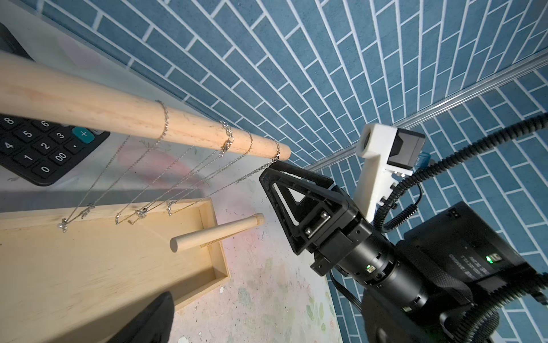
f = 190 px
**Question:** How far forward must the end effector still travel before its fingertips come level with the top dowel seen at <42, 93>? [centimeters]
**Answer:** 1.0

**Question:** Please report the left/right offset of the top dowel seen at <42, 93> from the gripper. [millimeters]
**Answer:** left by 77

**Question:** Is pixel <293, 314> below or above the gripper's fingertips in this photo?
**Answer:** below

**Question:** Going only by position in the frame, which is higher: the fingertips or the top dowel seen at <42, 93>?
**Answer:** the top dowel seen at <42, 93>

